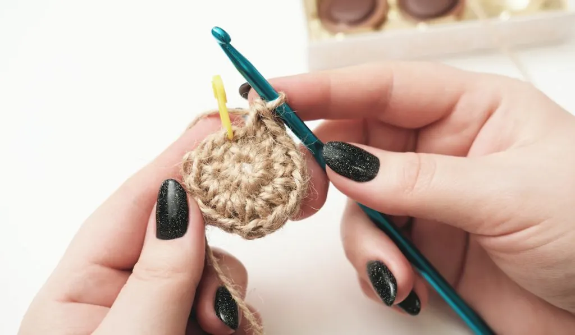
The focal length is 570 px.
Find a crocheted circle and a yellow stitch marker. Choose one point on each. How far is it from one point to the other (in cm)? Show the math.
Crocheted circle: pixel (247, 175), depth ≈ 18.1 cm
Yellow stitch marker: pixel (222, 104), depth ≈ 18.5 cm
Gap across the image ≈ 2.5 cm
Depth gap = 18.5 - 18.1 = 0.4 cm
Straight-line distance = √(gap across the image² + depth gap²) = √(2.5² + 0.4²) = 2.5 cm
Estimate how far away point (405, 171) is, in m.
0.186
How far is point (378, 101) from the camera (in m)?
0.224
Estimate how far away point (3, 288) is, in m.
0.273
